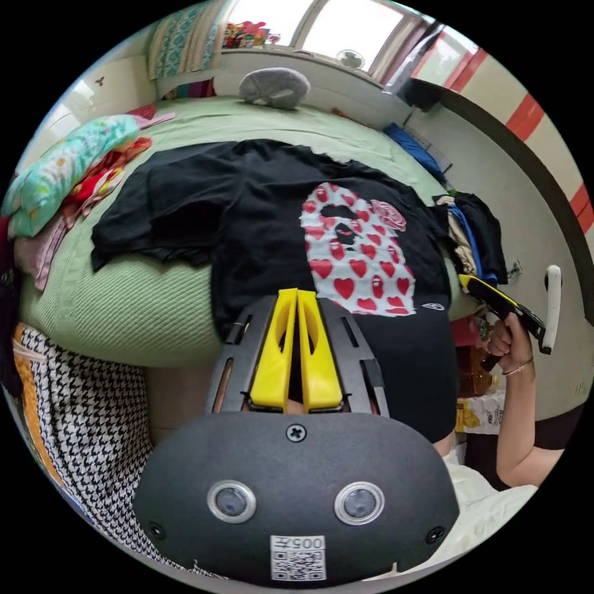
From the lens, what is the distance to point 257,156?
1.217 ft

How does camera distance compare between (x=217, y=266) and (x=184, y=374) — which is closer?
(x=217, y=266)

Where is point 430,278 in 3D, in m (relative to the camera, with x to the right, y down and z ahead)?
(0.367, -0.062, 0.406)

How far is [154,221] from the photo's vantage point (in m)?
0.222

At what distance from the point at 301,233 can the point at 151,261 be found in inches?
11.69

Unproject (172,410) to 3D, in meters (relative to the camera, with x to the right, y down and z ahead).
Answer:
(-0.547, 0.468, 0.531)

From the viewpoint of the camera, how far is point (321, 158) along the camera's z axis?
443mm

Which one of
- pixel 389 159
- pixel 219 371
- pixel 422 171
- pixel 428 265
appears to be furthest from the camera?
pixel 422 171

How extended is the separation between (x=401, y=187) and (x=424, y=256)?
32.3 cm

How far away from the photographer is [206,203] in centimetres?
25.1

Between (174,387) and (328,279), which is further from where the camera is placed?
(174,387)

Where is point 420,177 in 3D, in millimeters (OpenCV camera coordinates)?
(757, -778, 770)

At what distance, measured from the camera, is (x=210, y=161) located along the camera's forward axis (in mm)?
307

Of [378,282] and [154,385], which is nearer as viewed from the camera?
[378,282]

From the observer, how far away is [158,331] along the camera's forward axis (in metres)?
0.230

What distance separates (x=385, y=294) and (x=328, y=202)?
267mm

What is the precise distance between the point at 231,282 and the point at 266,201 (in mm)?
202

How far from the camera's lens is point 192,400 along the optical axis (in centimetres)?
57.6

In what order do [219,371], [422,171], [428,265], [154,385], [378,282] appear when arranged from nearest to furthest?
[219,371] < [378,282] < [428,265] < [154,385] < [422,171]

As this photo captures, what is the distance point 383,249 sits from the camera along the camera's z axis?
1.279ft

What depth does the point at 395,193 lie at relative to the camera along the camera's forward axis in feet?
1.680

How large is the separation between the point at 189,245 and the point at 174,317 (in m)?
0.125

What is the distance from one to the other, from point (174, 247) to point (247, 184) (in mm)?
205
